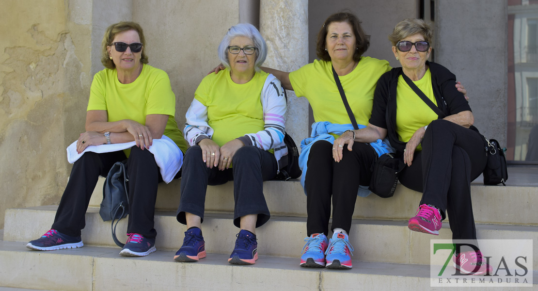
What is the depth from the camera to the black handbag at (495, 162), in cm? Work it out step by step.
Edges: (494, 139), (494, 185)
Real span parallel to the image plane ≈ 26.4 cm
Apparent span = 185 - 139 = 46 px
Focal length ≈ 500 px
Depth = focal length · real span / apparent span = 500 · 26.4 / 46 = 287.0 cm
